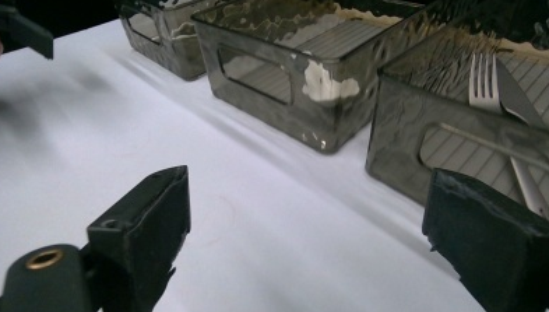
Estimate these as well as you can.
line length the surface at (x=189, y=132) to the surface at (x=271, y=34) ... 15 cm
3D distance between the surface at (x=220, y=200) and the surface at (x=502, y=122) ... 16 cm
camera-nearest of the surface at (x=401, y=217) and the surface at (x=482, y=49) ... The surface at (x=401, y=217)
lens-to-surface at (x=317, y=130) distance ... 22 cm
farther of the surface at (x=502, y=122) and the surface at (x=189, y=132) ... The surface at (x=189, y=132)
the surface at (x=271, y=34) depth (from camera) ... 34 cm
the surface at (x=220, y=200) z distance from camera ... 21 cm
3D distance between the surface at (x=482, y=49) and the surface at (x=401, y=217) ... 21 cm
